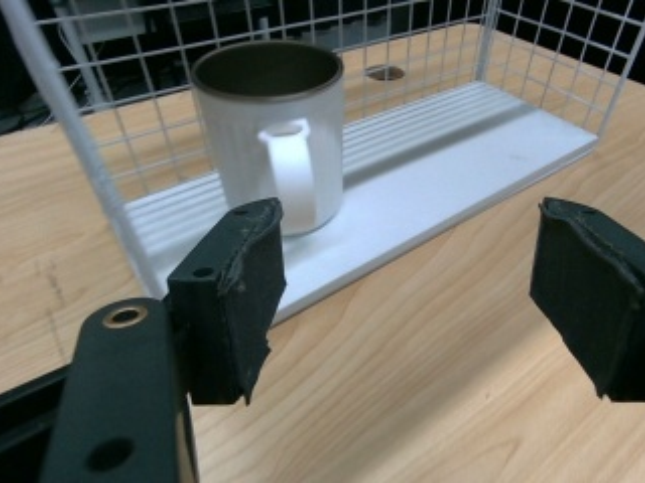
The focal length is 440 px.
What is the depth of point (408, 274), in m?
0.29
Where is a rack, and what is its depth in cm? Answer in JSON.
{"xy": [486, 79], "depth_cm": 49.6}
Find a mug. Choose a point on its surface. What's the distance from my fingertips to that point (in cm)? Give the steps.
Where the fingertips would meet: at (400, 222), depth ~ 10.8 cm
Mug: at (267, 83), depth ~ 29.0 cm
Forward = object depth - fingertip depth = 29.0 - 10.8 = 18.2 cm
Right of the fingertips ~ -8.1 cm
Down from the fingertips ~ -10.1 cm
Straight-line distance = sqrt(forward**2 + right**2 + down**2) = sqrt(18.2**2 + (-8.1)**2 + (-10.1)**2) = 22.3 cm
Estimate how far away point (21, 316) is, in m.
0.26
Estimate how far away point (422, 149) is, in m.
0.38
